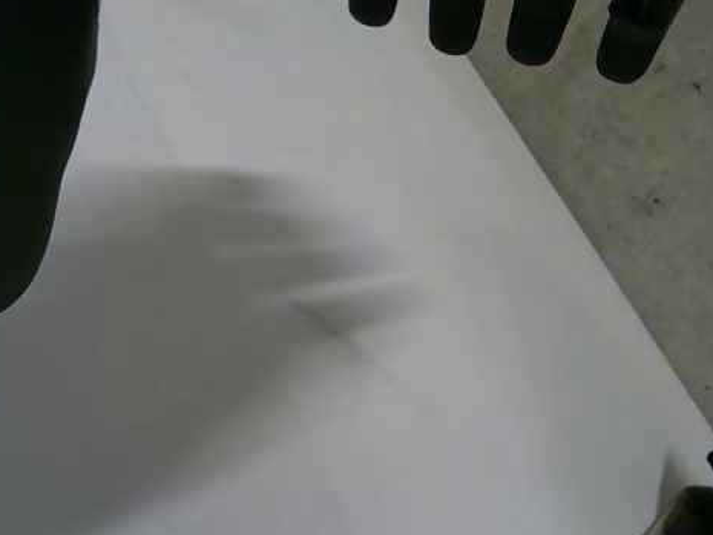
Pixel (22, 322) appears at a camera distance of 14.3 centimeters.
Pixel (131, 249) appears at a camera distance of 18.0 centimeters.
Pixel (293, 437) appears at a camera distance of 18.7 centimeters.
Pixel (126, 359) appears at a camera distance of 15.8 centimeters.
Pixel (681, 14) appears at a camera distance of 59.8 centimeters.
